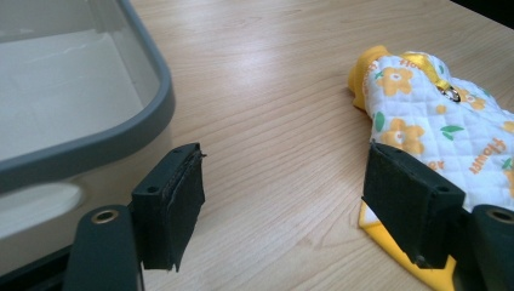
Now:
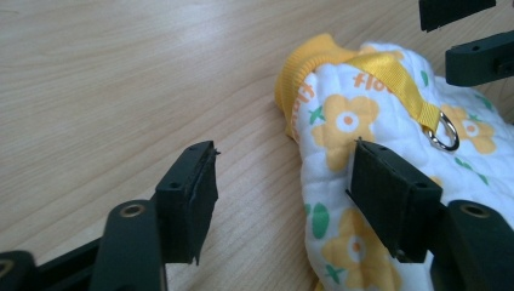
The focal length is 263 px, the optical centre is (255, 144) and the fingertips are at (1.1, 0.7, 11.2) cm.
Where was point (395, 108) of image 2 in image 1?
[422, 76]
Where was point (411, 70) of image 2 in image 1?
[433, 63]
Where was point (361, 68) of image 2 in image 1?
[404, 57]
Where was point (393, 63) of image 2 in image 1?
[422, 57]
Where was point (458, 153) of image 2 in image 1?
[461, 104]
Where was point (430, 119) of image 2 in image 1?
[443, 85]
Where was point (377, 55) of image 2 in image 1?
[413, 54]
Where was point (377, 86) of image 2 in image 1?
[412, 65]
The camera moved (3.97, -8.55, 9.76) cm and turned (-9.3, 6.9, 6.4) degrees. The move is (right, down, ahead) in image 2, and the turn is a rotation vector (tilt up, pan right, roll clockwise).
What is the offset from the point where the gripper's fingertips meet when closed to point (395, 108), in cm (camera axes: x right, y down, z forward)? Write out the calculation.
Match in image 1: (422, 76)
Lens distortion: small
With the camera's turn undone = (422, 76) rotated by (9.3, -6.9, -6.4) degrees = (378, 17)
Parallax in y = 17 - 108 = -91 px
Pixels from centre = 17 - 144 = -127 px
Depth = (focal length * move down - pixels from centre * move ahead) / parallax = (263 * (-8.55) - (-127) * 9.76) / (-91) = (-2248.65 - (-1239.52)) / (-91) = -1009.13 / (-91) = 11.1 cm
Right of the camera = (x - centre x) * depth / focal length = (395 - 255) * 11.1 / 263 = 5.9 cm
Down from the camera = (y - centre y) * depth / focal length = (108 - 144) * 11.1 / 263 = -1.5 cm
From the fingertips = (right, down, depth) - fingertips = (5.9, -1.5, 11.1) - (1.1, 0.7, 11.2) = (4.8, -2.2, -0.1) cm
Would closing now pinch that exact spot? no
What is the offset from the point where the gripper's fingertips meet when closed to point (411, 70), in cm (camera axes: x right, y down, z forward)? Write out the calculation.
Match in image 1: (433, 63)
Lens distortion: small
With the camera's turn undone = (433, 63) rotated by (9.3, -6.9, -6.4) degrees = (388, 3)
Parallax in y = 3 - 70 = -67 px
Pixels from centre = 3 - 144 = -141 px
Depth = (focal length * move down - pixels from centre * move ahead) / parallax = (263 * (-8.55) - (-141) * 9.76) / (-67) = (-2248.65 - (-1376.16)) / (-67) = -872.49 / (-67) = 13.0 cm
Right of the camera = (x - centre x) * depth / focal length = (411 - 255) * 13.0 / 263 = 7.7 cm
Down from the camera = (y - centre y) * depth / focal length = (70 - 144) * 13.0 / 263 = -3.7 cm
From the fingertips = (right, down, depth) - fingertips = (7.7, -3.7, 13.0) - (1.1, 0.7, 11.2) = (6.6, -4.4, 1.8) cm
Would closing now pinch that exact spot? no
